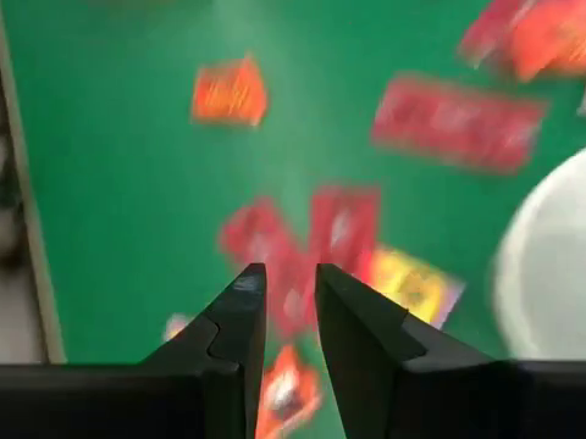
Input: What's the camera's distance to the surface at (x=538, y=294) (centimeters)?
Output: ~27.9 cm
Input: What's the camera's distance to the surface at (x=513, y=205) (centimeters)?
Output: ~29.3 cm
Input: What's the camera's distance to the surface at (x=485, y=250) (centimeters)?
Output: ~29.4 cm
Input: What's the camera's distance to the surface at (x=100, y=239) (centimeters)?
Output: ~38.3 cm
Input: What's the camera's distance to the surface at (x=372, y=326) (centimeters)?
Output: ~7.2 cm
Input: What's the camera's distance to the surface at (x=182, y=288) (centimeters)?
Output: ~35.4 cm
